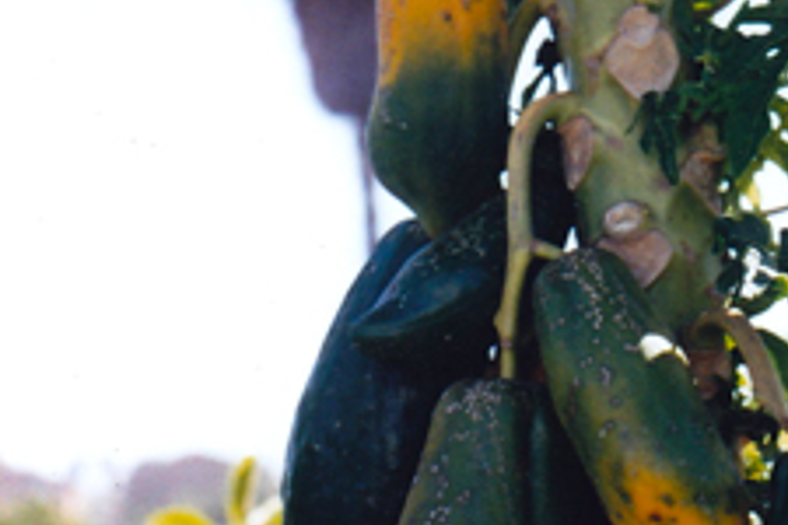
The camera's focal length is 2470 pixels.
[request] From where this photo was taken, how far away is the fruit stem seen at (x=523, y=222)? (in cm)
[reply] 122.6 cm.
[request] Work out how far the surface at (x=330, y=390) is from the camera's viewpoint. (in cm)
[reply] 125.4 cm.
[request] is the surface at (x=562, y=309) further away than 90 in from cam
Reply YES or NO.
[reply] NO.
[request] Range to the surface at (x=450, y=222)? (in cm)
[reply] 127.6 cm.
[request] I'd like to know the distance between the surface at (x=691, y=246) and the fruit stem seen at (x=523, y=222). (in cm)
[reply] 9.5 cm.
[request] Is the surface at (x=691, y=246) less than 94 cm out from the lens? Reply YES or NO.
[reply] NO.
